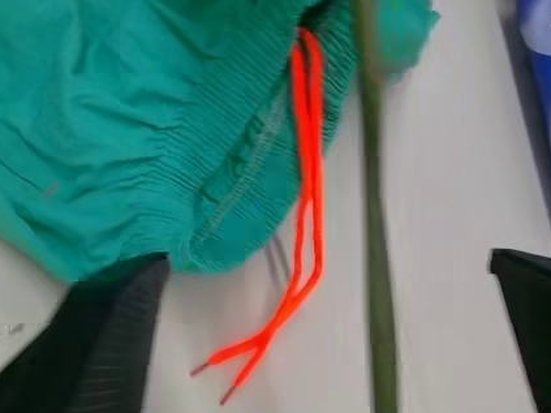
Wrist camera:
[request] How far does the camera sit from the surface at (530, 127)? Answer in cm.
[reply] Approximately 47.9 centimetres.
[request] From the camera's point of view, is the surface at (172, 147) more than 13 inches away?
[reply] nope
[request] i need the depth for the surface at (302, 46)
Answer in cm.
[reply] Maybe 20.9 centimetres.
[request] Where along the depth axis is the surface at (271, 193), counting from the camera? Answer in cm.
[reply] Around 21.4 centimetres.
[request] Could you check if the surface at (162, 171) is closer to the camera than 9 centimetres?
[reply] nope
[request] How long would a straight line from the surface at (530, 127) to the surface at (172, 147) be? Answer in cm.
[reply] I'd say 38.9 centimetres.
